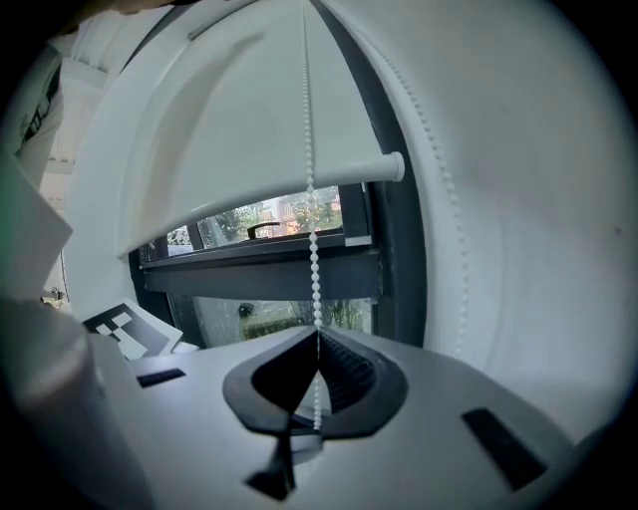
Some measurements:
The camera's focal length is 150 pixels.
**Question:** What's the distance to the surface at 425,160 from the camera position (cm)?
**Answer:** 10.4 cm

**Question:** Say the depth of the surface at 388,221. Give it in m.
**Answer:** 0.139 m

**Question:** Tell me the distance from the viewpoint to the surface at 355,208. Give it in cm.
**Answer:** 17.7 cm

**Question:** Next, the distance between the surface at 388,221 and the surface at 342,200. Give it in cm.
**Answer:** 6.6 cm

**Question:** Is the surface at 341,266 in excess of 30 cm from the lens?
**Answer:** No

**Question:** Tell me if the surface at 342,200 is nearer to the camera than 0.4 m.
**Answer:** Yes

